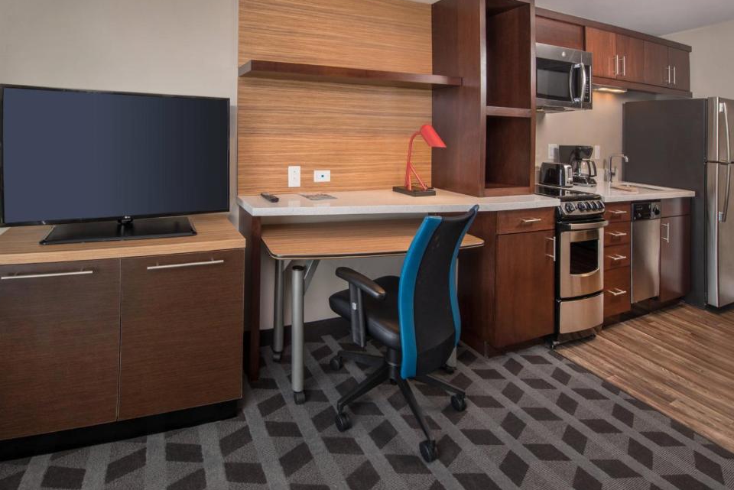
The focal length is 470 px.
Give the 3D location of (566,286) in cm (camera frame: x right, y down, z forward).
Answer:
(126, 26, 293)

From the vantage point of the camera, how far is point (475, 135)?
9.25ft

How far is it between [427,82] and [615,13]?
197 centimetres

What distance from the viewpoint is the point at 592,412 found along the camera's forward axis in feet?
7.27

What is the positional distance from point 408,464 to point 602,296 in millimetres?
1994

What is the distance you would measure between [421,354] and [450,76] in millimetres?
1941

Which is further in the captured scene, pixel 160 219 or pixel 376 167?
pixel 376 167

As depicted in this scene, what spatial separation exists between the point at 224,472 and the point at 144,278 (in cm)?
82

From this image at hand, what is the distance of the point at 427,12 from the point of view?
3171 millimetres

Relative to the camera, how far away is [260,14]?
8.70ft

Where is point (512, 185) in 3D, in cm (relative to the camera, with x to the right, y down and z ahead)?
(98, -40, 313)

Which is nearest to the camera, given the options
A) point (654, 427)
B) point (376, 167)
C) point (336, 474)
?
point (336, 474)

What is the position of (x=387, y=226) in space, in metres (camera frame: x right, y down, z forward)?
(0.12, -0.11, 2.83)

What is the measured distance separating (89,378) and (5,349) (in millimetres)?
299

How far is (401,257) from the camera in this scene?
10.9 ft

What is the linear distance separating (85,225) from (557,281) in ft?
8.70

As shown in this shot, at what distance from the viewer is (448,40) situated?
9.91 feet

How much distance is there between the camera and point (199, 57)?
2.51 m

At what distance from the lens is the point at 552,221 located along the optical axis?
2873 millimetres

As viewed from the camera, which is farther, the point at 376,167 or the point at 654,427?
the point at 376,167

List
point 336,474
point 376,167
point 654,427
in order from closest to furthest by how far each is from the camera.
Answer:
1. point 336,474
2. point 654,427
3. point 376,167

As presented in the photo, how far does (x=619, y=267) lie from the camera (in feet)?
10.9
